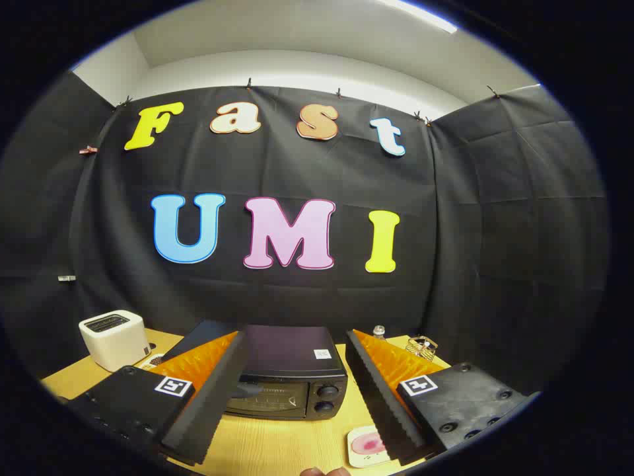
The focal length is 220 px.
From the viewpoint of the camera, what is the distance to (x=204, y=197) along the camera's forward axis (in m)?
0.781

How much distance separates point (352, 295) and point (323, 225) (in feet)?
1.227

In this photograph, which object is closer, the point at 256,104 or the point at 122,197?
the point at 122,197

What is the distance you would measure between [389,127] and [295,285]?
3.769 ft

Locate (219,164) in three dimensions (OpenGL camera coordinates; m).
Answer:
(-0.407, 0.367, -0.809)

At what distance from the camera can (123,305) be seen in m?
0.618

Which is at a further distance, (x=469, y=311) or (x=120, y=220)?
(x=469, y=311)

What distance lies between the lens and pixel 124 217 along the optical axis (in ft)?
2.154

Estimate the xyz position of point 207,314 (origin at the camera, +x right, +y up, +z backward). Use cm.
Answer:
(-43.7, -35.4, -74.4)

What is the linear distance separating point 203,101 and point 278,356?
127.4cm

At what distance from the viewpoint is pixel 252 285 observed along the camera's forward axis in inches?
31.88

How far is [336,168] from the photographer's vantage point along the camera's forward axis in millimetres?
962

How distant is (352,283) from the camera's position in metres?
0.925

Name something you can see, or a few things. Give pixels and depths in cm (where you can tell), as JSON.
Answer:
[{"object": "white slot toaster", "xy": [114, 338]}, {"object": "small bottle", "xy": [378, 331]}, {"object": "black toaster oven", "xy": [290, 369], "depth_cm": 28.5}, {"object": "wire holder", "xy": [421, 346]}, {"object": "wooden table", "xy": [276, 445]}]

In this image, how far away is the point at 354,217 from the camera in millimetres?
958

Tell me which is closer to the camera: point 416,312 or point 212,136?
point 212,136

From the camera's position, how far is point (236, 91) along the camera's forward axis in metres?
0.847

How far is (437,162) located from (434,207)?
349 mm
